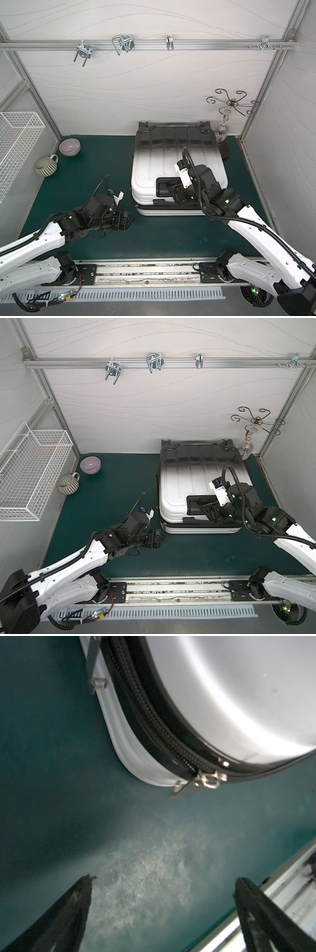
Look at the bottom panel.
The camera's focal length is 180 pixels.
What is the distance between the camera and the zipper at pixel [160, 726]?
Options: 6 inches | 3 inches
3 inches

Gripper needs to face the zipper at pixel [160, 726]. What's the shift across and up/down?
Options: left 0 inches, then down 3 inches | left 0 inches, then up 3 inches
left 0 inches, then up 3 inches

